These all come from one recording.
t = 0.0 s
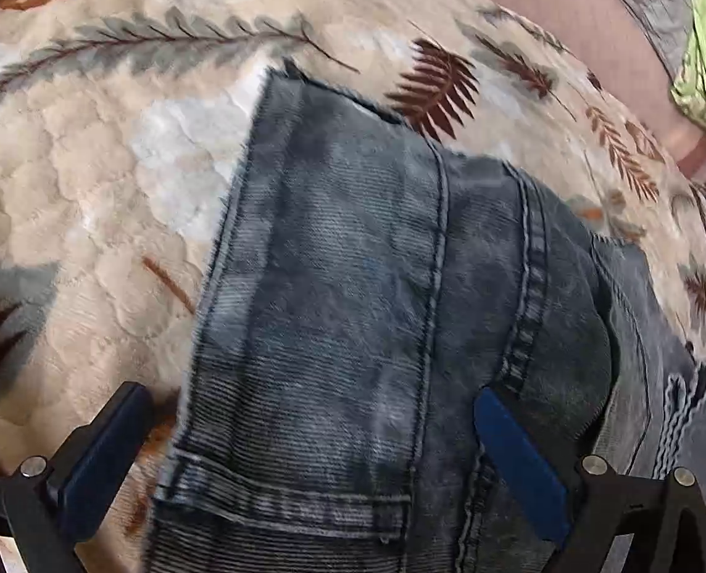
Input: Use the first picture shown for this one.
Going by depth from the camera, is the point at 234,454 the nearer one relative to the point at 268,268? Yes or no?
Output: Yes.
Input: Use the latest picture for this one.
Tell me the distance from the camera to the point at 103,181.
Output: Estimated at 0.118 metres.
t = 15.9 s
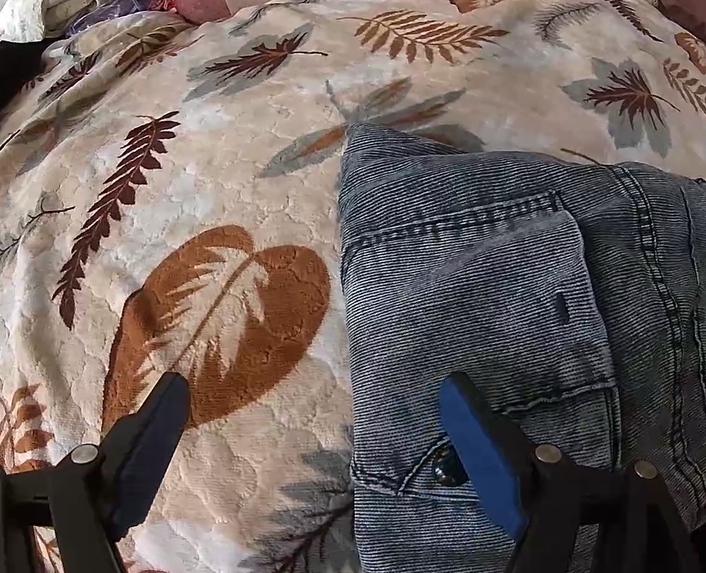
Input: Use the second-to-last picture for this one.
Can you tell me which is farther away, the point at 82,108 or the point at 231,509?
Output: The point at 82,108 is more distant.
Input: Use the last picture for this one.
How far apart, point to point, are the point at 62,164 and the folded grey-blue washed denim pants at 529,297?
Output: Straight line: 0.404 metres.
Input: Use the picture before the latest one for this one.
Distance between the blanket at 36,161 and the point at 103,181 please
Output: Straight line: 0.036 metres.
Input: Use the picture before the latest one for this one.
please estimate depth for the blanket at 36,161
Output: Looks like 0.108 metres.
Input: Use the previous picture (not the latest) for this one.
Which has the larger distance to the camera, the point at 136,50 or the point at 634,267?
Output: It would be the point at 634,267.
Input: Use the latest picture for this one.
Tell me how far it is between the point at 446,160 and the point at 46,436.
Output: I'd say 0.267 metres.
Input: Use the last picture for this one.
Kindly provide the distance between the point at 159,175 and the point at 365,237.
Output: roughly 0.204 metres
